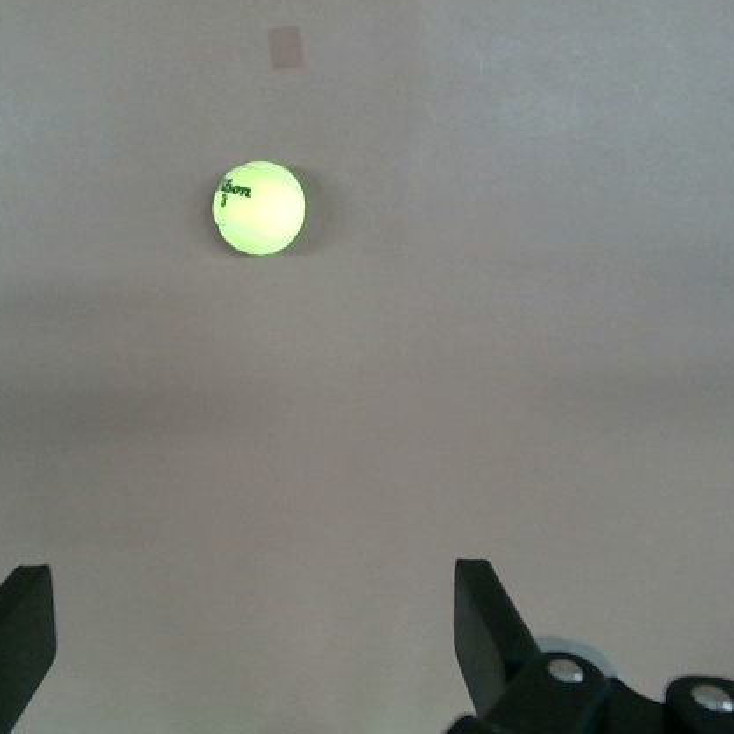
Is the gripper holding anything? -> No, it's empty.
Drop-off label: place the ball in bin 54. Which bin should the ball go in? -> The ball should go in bin 54.
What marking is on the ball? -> Dark lettering and the number 3
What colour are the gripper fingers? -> Black
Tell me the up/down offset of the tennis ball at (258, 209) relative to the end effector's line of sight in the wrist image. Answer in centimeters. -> I'd say 11.3 cm up.
